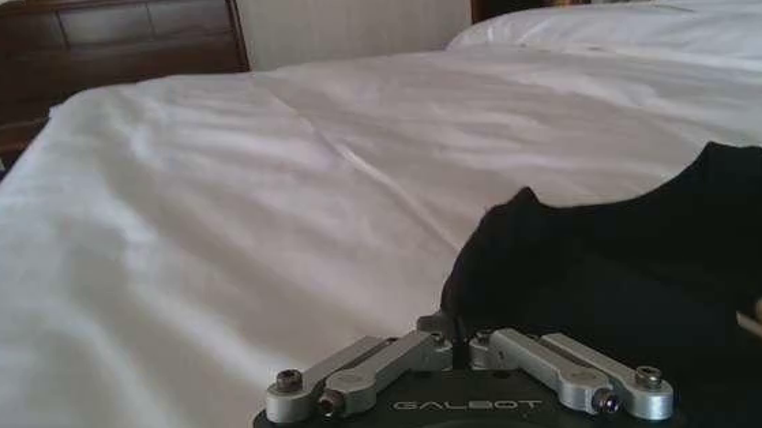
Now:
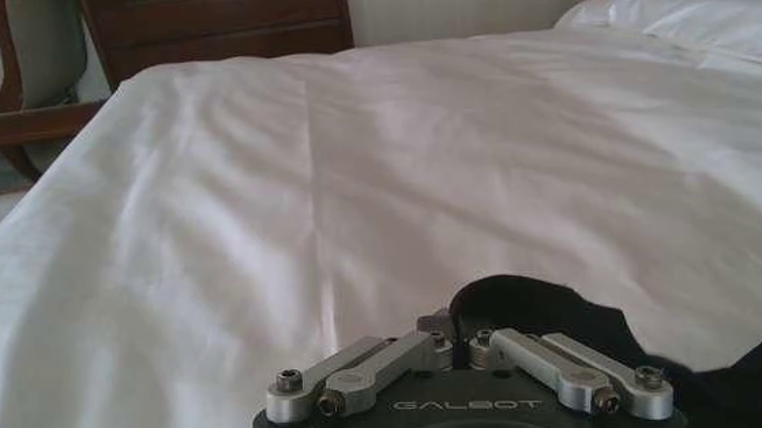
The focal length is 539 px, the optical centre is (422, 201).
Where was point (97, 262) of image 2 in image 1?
[143, 171]
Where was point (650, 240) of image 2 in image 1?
[548, 115]
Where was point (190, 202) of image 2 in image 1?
[201, 139]
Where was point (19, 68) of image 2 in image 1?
out of view
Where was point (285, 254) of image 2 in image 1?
[302, 144]
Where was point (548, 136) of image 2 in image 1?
[466, 88]
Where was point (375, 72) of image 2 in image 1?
[312, 74]
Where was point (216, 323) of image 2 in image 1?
[270, 175]
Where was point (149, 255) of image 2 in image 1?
[186, 163]
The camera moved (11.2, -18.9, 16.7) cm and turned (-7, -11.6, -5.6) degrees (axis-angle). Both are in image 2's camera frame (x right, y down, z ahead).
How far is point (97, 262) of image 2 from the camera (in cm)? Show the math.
In image 1: (143, 171)
Lens distortion: small
Corrected for the turn = (143, 171) rotated by (7, 11.6, 5.6) degrees = (273, 88)
Disparity in x = 273 - 97 = 176 px
Pixels from centre = 273 - 422 = -149 px
Depth = (focal length * move right - pixels from centre * move ahead) / disparity = (539 * 11.2 - (-149) * 16.7) / 176 = (6036.8 - (-2488.3)) / 176 = 8525.1 / 176 = 48.4 cm
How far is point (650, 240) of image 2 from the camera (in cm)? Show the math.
In image 1: (548, 115)
Lens distortion: small
Corrected for the turn = (548, 115) rotated by (7, 11.6, 5.6) degrees = (688, 56)
Disparity in y = 56 - 240 = -184 px
Pixels from centre = 56 - 201 = -145 px
Depth = (focal length * move down - pixels from centre * move ahead) / disparity = (539 * (-18.9) - (-145) * 16.7) / (-184) = (-10187.1 - (-2421.5)) / (-184) = -7765.6 / (-184) = 42.2 cm
